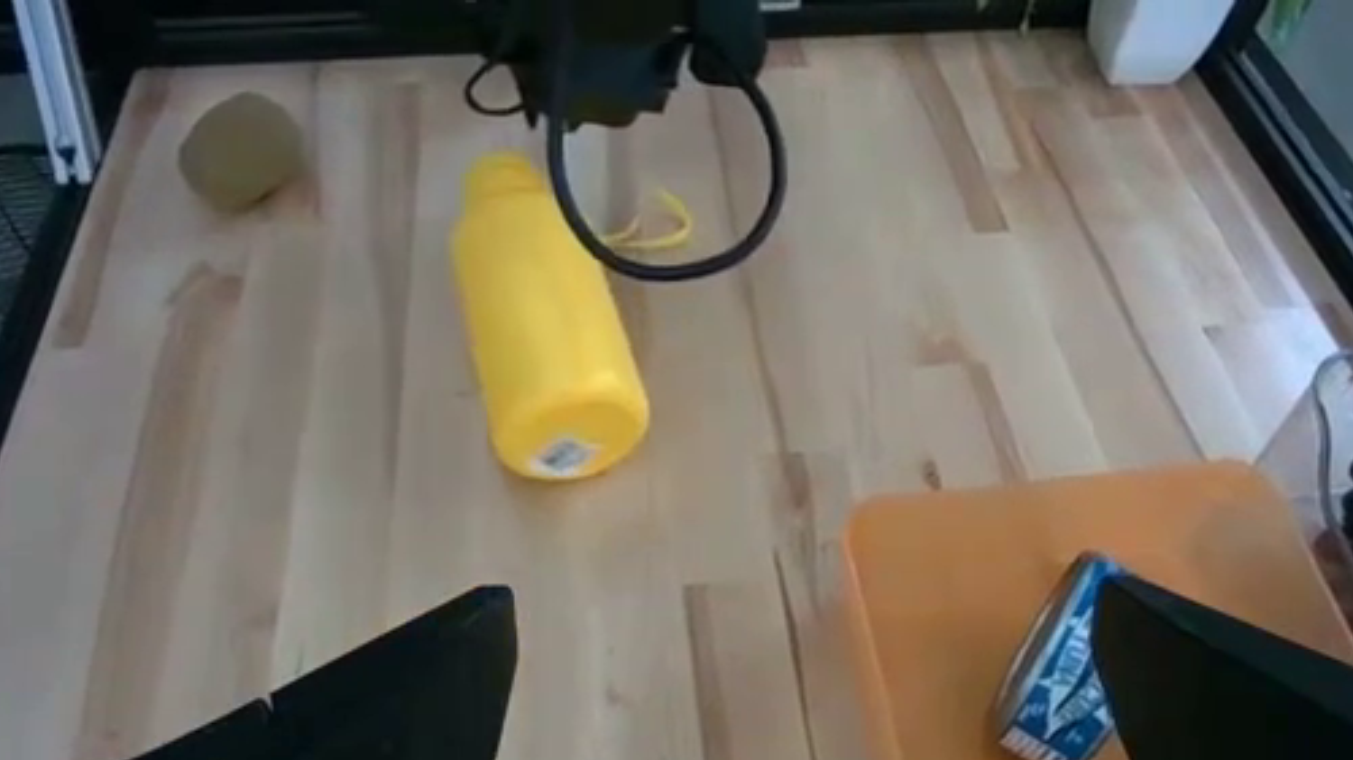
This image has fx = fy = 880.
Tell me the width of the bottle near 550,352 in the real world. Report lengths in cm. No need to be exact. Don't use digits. Seven centimetres
